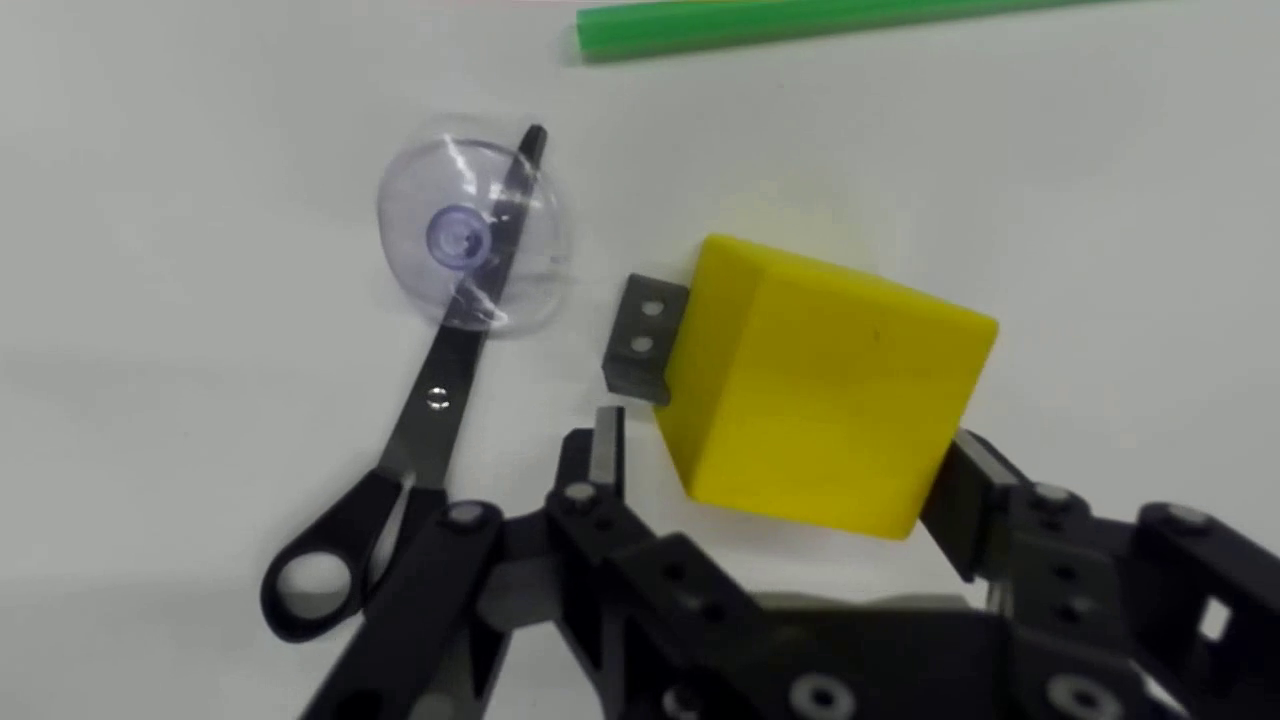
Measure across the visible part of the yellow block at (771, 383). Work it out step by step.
Real span ≈ 6.4 cm
Endpoints: (671, 357), (954, 432)
Apparent span = √((954 - 671)² + (432 - 357)²) = 293 px
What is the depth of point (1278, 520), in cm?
21.6
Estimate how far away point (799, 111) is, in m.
0.164
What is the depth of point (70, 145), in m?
0.149
